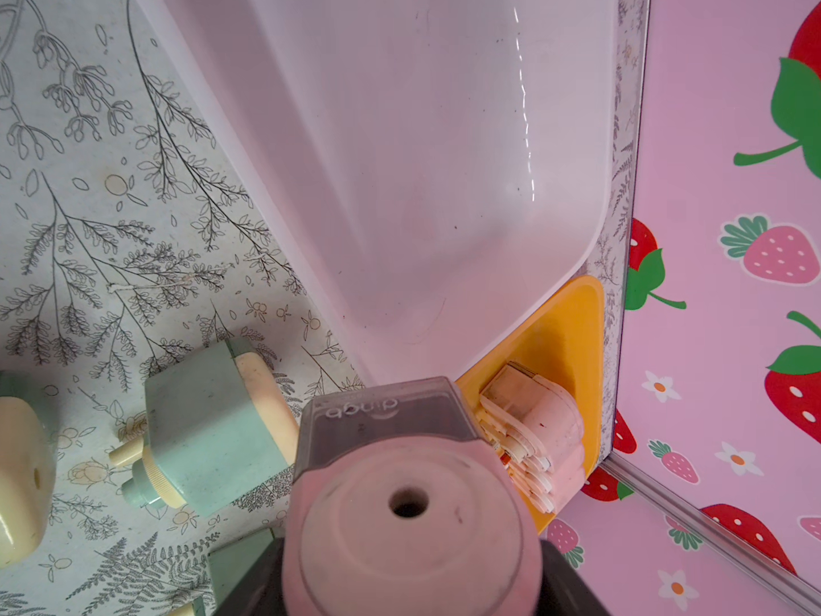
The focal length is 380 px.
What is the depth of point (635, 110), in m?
0.424
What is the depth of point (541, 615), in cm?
8.1
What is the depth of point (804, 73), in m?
0.335
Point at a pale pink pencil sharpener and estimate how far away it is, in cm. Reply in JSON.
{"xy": [413, 546], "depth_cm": 7.1}
